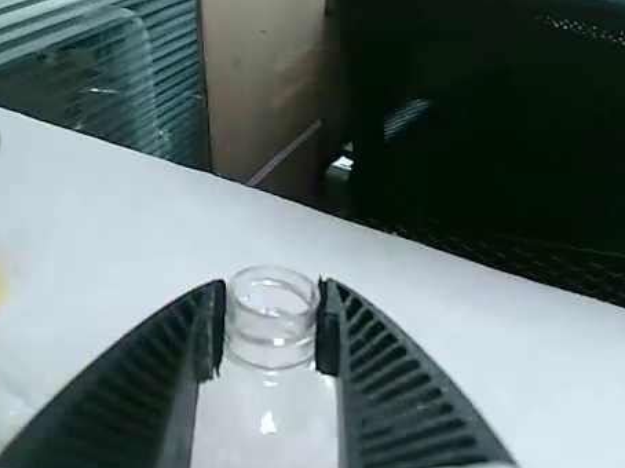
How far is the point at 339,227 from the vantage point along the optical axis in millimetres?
466

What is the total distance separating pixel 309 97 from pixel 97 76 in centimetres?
60.2

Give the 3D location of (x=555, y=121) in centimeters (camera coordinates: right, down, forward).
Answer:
(19.2, -8.9, 50.0)

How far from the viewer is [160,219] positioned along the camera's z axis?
1.534ft

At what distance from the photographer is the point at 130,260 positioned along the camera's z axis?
42.9cm

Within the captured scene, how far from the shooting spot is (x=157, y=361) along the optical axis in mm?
108

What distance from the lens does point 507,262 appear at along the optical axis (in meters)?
0.613

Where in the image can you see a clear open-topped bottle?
[274,324]

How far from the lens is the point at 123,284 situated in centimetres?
41.0

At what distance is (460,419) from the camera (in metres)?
0.094

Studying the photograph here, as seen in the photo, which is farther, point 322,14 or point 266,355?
point 322,14

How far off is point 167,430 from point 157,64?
1013 mm

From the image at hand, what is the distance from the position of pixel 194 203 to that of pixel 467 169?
10.38 inches

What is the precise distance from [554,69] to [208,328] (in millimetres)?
410

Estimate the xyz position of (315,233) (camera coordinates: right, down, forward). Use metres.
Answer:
(0.003, -0.001, 0.460)

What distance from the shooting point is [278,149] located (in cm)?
136.9

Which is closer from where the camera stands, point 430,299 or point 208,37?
point 430,299

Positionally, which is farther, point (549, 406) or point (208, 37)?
point (208, 37)
